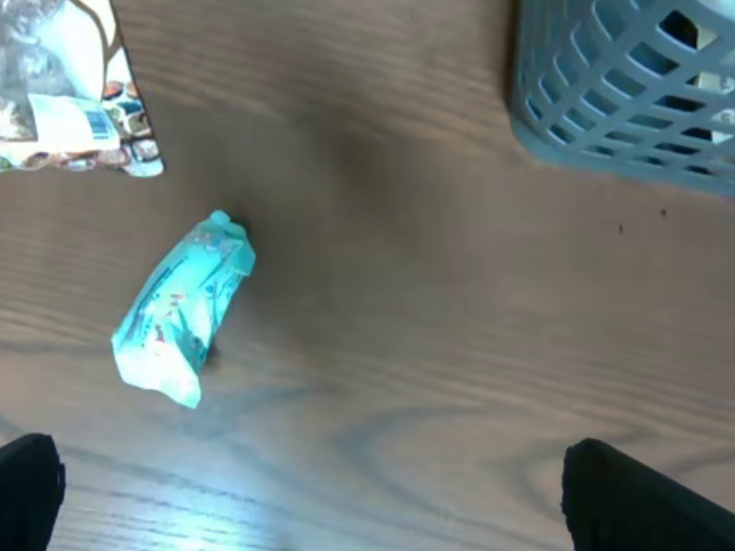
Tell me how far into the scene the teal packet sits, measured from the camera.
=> 290 mm
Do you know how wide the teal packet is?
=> 51 mm
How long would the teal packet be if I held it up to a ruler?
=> 123 mm
